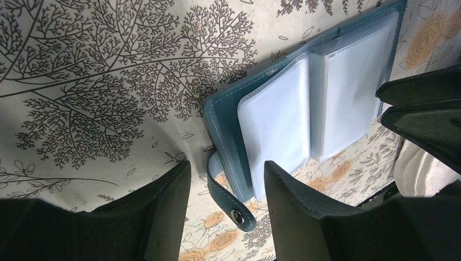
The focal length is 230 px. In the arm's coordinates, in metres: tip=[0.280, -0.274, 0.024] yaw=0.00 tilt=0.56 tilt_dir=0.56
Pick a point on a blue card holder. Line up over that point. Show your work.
Blue card holder: pixel (228, 160)
Where the gripper would land: (225, 159)
Offset right in the image ≈ 0.001 m
Offset up in the image ≈ -0.001 m
Image right, in the arm's axes = (cos(yaw), sin(yaw)) = (cos(0.00), sin(0.00)) = (1.000, 0.000)
Image up, in the arm's axes = (-sin(yaw), cos(yaw)) = (0.000, 1.000)
Move = offset right · image right + offset up · image up = 0.001 · (1.000, 0.000) + (-0.001) · (0.000, 1.000) = (0.001, -0.001) m
New position = tip + move = (0.280, -0.274) + (0.001, -0.001) = (0.281, -0.275) m
Length of the move = √(0.001² + (-0.001)²) = 0.001 m
Lined up before the move (within 0.02 m)? 0.001 < 0.02, so yes
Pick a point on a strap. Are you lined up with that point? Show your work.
Strap: pixel (226, 200)
Where the gripper would land: (225, 159)
Offset right in the image ≈ -0.012 m
Offset up in the image ≈ -0.008 m
Image right, in the arm's axes = (cos(yaw), sin(yaw)) = (cos(0.00), sin(0.00)) = (1.000, 0.000)
Image up, in the arm's axes = (-sin(yaw), cos(yaw)) = (0.000, 1.000)
Move = offset right · image right + offset up · image up = -0.012 · (1.000, 0.000) + (-0.008) · (0.000, 1.000) = (-0.012, -0.008) m
New position = tip + move = (0.280, -0.274) + (-0.012, -0.008) = (0.268, -0.282) m
Length of the move = √((-0.012)² + (-0.008)²) = 0.014 m
Lined up (within 0.02 m)? 0.014 < 0.02, so yes
